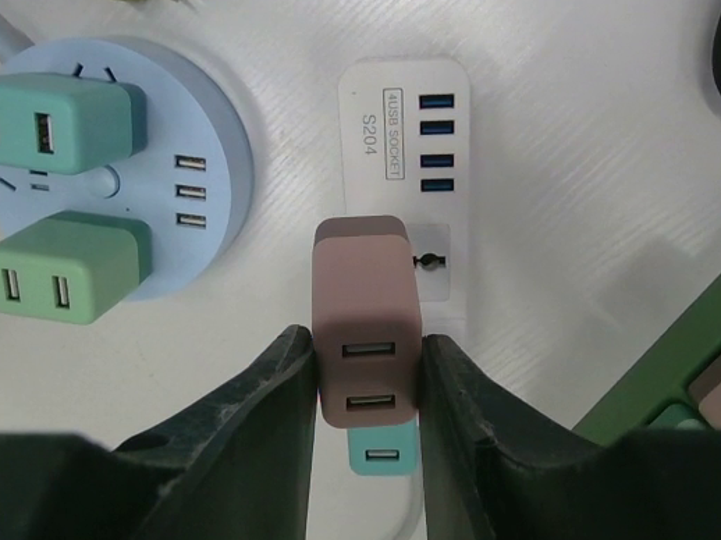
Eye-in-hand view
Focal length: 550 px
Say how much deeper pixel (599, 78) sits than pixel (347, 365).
84 mm.
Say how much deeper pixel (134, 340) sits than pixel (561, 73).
72 mm.
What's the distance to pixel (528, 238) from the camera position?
243 mm.
